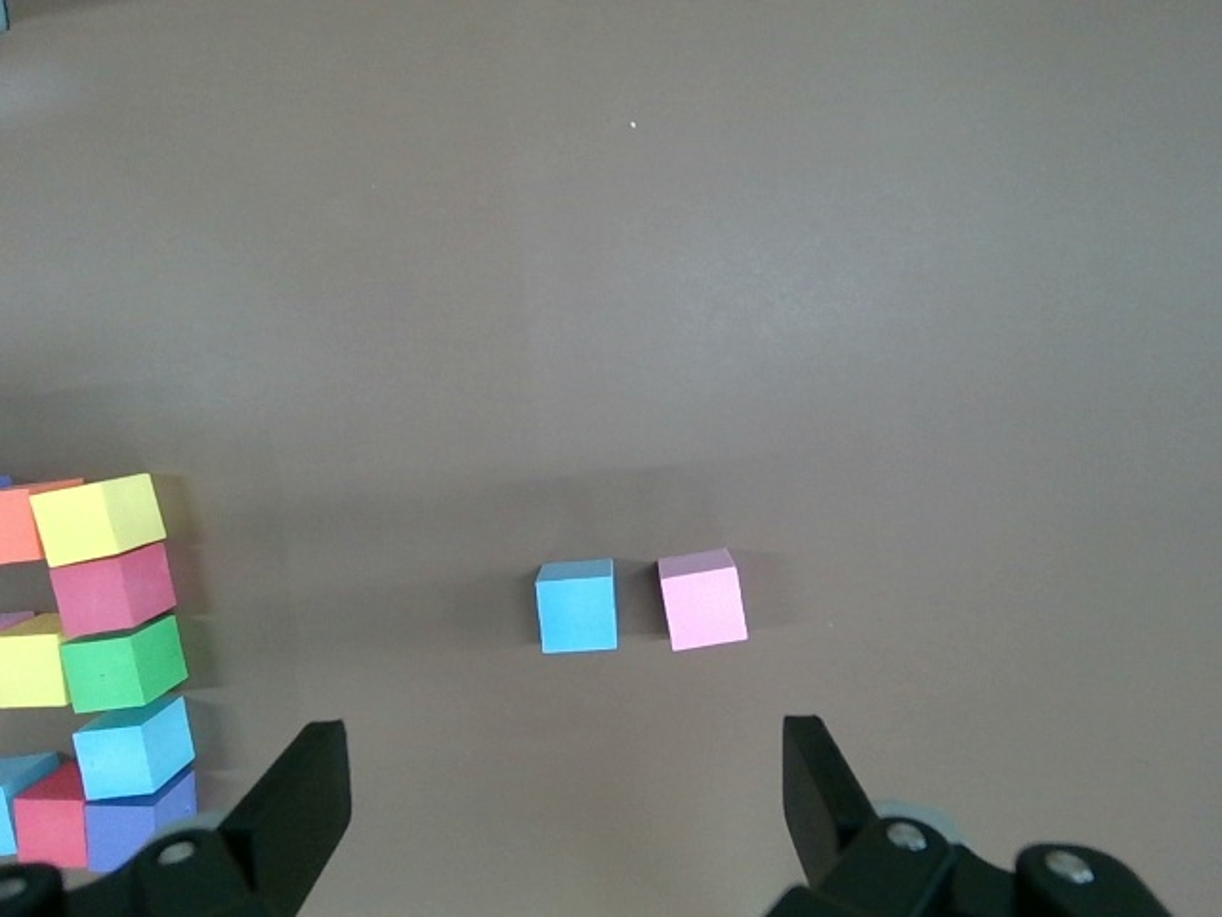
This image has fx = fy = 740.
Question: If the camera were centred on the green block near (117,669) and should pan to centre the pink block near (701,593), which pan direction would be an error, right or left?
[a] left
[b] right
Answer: a

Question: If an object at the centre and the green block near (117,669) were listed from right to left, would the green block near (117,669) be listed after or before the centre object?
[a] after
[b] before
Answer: a

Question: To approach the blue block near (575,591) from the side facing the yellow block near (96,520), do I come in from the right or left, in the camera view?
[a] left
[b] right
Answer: a

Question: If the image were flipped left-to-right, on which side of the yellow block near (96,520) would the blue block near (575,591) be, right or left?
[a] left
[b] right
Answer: a

